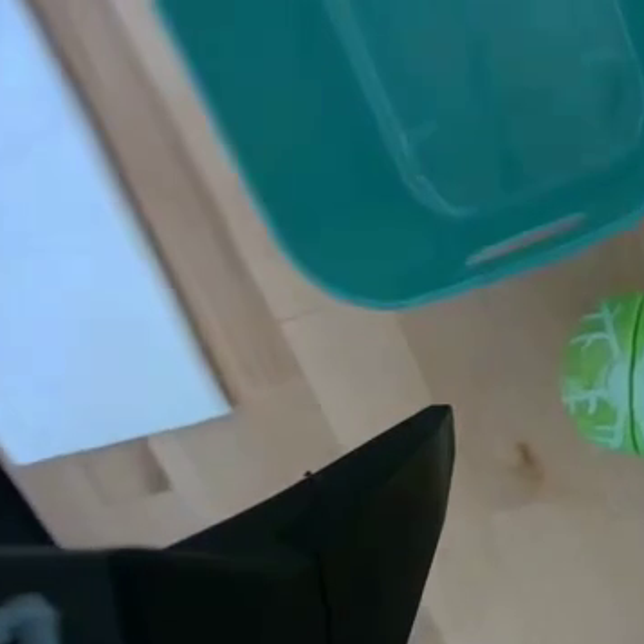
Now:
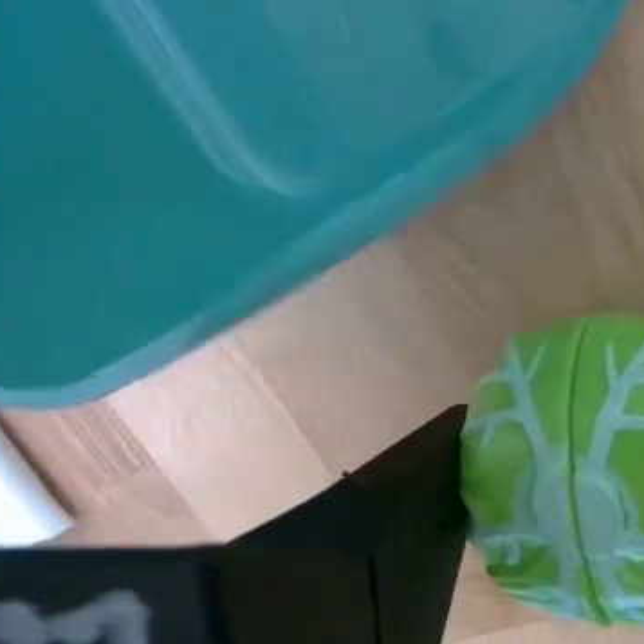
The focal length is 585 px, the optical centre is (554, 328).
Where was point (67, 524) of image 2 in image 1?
[227, 406]
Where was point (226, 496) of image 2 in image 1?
[350, 399]
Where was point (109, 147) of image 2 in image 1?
[366, 177]
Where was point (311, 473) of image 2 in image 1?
[416, 387]
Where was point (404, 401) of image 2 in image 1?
[491, 345]
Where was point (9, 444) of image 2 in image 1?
[200, 348]
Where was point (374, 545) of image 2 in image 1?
on the gripper
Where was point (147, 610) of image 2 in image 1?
on the gripper
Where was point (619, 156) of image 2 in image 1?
out of view
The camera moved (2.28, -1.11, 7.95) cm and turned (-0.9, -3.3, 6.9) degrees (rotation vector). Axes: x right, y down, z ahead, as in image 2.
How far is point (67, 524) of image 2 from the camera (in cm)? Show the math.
Same point in image 1: (227, 406)
Lens distortion: small
With the camera's turn undone = (227, 406) rotated by (0.9, 3.3, -6.9) degrees = (281, 430)
Shift in x = 281 - 67 = 214 px
Pixels from centre = 281 - 554 = -273 px
Depth = (focal length * move right - pixels from centre * move ahead) / shift = (585 * 2.28 - (-273) * 7.95) / 214 = (1333.8 - (-2170.35)) / 214 = 3504.15 / 214 = 16.4 cm
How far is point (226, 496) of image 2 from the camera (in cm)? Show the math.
Same point in image 1: (350, 399)
Lens distortion: small
With the camera's turn undone = (350, 399) rotated by (0.9, 3.3, -6.9) degrees = (397, 410)
Shift in x = 397 - 226 = 171 px
Pixels from centre = 397 - 554 = -157 px
Depth = (focal length * move right - pixels from centre * move ahead) / shift = (585 * 2.28 - (-157) * 7.95) / 171 = (1333.8 - (-1248.15)) / 171 = 2581.95 / 171 = 15.1 cm
